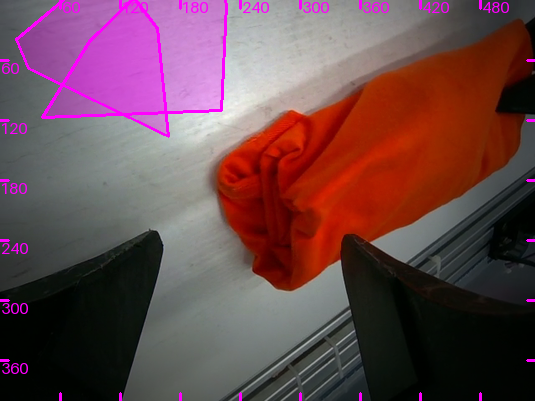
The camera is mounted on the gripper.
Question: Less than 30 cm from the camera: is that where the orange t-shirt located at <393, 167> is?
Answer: Yes

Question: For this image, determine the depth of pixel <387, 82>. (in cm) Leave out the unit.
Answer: 18.2

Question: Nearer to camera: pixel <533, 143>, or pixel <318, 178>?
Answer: pixel <318, 178>

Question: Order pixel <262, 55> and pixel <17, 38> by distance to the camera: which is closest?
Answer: pixel <17, 38>

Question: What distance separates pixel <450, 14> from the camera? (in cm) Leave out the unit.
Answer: 23.8

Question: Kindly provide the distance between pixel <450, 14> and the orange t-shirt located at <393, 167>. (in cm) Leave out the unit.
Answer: 15.7

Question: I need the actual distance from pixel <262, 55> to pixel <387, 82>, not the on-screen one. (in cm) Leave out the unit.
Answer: 7.1

